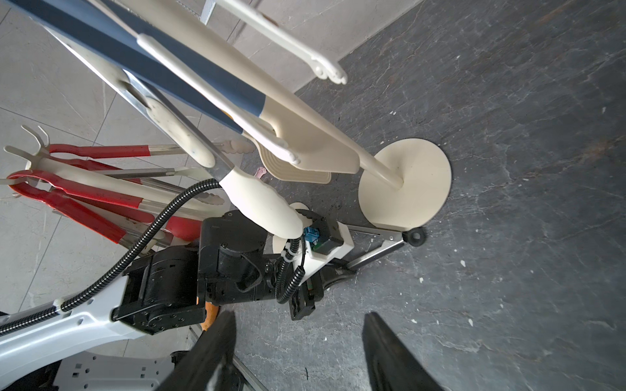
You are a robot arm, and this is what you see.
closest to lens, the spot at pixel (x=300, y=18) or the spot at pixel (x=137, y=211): The spot at pixel (x=137, y=211)
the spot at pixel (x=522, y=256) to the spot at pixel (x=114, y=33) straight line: 36.1 centimeters
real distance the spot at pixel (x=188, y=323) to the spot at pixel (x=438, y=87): 45.1 centimeters
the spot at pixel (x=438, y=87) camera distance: 33.7 centimeters
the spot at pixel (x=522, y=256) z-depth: 21.8 centimeters
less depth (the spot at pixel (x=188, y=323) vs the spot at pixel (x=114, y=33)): The spot at pixel (x=114, y=33)
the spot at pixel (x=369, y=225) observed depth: 35.5 centimeters
